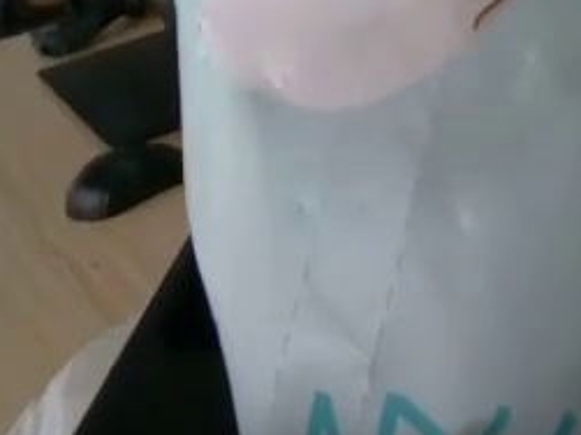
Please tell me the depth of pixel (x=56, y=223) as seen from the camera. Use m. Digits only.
0.494

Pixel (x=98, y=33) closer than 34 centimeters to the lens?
No

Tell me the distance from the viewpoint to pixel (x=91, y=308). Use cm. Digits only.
41.5

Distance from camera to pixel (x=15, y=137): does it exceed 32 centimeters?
Yes

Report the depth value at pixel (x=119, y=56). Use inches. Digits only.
29.4

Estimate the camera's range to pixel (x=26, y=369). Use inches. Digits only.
15.2

